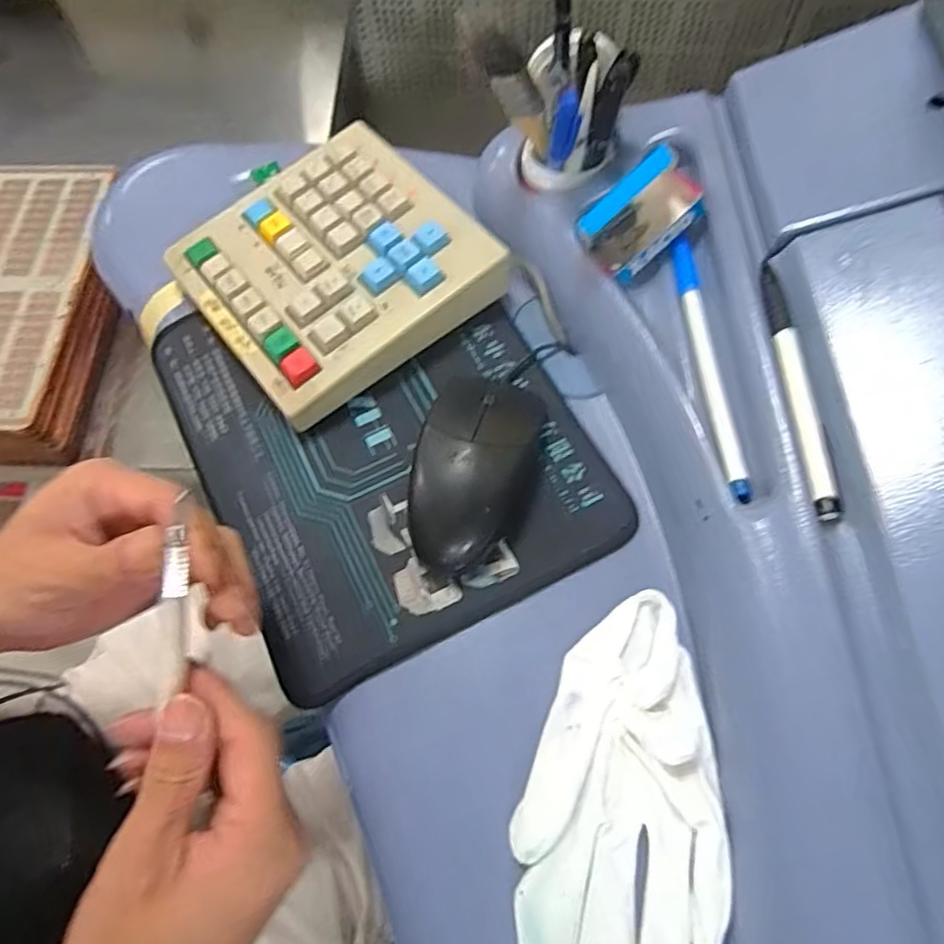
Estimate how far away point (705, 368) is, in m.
0.319
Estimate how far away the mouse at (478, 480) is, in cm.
33.5
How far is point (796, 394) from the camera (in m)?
0.285
